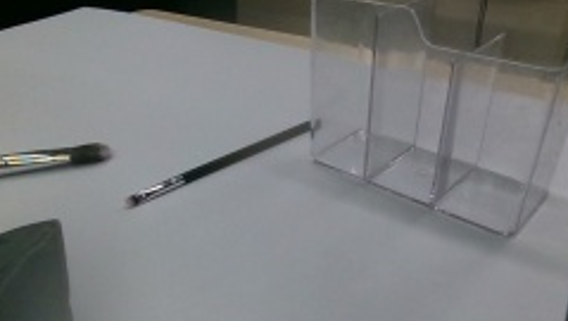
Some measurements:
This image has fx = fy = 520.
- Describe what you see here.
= Two brushes lie on a pale tabletop, one in the middle and one partly cut off at the left edge. A clear holder with separate compartments stands on the right. A dark grey-green shape pokes into the lower left corner, and the background is dark.
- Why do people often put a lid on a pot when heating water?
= A lid keeps heat and steam in, so the water boils sooner.
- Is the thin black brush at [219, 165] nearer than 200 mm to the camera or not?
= No
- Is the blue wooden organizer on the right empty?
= It looks empty, but it's made of clear plastic rather than blue wood.
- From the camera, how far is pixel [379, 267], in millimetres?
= 236
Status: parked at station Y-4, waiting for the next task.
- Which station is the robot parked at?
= Station Y-4.
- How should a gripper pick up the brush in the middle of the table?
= Grip it gently around the handle and keep clear of the soft bristles so they don't get bent.
